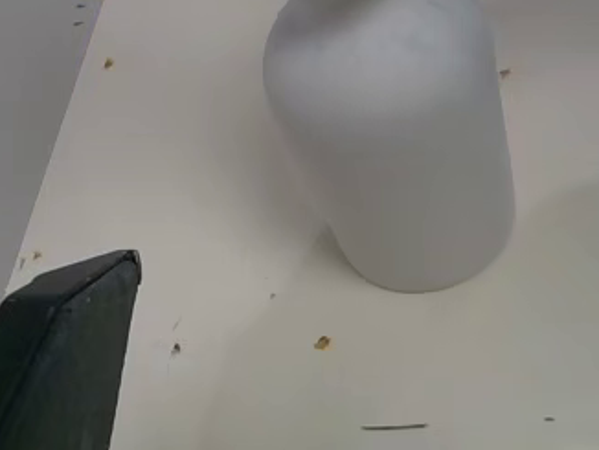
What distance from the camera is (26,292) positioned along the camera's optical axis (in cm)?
8.4

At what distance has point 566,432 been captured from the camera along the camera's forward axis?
0.240 meters

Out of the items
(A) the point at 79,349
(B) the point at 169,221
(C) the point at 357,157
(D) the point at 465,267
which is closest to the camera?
(A) the point at 79,349

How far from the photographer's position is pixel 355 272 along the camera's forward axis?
0.306 m

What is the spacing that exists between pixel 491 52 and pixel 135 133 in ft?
0.761

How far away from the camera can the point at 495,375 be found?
0.853ft

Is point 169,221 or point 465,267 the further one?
point 169,221

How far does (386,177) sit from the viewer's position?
0.239 metres

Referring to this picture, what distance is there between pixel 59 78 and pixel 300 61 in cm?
30.2

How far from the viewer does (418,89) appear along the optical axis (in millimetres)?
217

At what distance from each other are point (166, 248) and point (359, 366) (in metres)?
0.120

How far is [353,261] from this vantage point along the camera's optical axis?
0.295m

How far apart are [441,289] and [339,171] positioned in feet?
0.256

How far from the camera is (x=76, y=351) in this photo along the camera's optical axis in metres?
0.079

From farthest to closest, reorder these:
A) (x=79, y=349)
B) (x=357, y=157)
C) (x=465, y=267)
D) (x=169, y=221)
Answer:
1. (x=169, y=221)
2. (x=465, y=267)
3. (x=357, y=157)
4. (x=79, y=349)

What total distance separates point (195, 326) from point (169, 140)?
123mm

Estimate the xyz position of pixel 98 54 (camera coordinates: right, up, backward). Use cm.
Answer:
(-13.1, 11.2, -47.3)

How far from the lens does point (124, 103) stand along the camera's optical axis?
0.430 metres

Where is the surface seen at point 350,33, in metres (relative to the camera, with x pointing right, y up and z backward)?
(0.015, 0.055, -0.209)

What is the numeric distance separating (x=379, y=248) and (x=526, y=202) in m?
0.070

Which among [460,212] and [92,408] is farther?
[460,212]

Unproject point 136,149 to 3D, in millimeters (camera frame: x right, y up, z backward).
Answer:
(-90, 42, -401)

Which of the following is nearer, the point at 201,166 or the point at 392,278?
the point at 392,278
